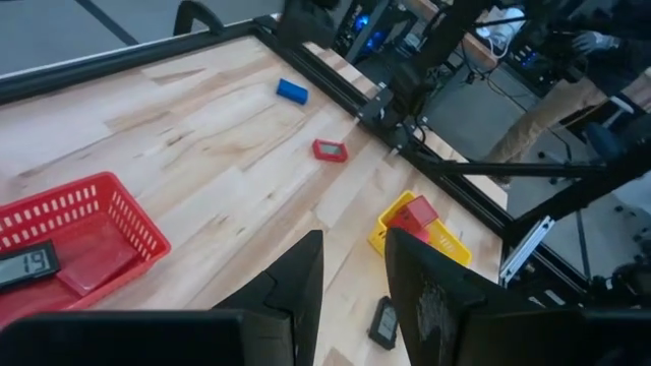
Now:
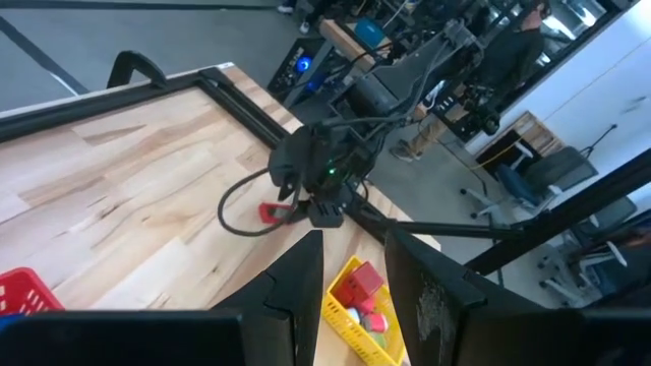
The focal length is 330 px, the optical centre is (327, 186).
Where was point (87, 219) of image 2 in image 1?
[158, 145]
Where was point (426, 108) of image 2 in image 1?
[497, 56]
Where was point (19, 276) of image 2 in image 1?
[105, 179]
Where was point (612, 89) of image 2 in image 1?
out of view
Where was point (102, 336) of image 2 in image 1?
on the gripper
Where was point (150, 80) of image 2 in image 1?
[208, 29]
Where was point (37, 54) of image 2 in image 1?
[120, 33]
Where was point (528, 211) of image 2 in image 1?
hidden
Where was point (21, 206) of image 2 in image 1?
[106, 132]
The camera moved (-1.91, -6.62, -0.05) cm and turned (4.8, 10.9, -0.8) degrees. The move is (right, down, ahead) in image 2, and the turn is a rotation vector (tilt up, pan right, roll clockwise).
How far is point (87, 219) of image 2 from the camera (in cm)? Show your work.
Match in image 1: (158, 145)
Lens distortion: small
Corrected for the turn = (158, 145) rotated by (-4.8, -10.9, 0.8) degrees = (71, 166)
Disparity in y = 166 − 219 = -53 px
Pixels from centre = 166 − 186 = -20 px
Depth = (focal length × move down − pixels from centre × move ahead) ÷ disparity = (330 × (-6.62) − (-20) × (-0.05)) ÷ (-53) = (-2184.6 − 1) ÷ (-53) = -2185.6 ÷ (-53) = 41.2 cm
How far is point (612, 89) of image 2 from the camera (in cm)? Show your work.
Match in image 1: out of view, so can't triangulate
Depth by eye ≈ 374.3 cm
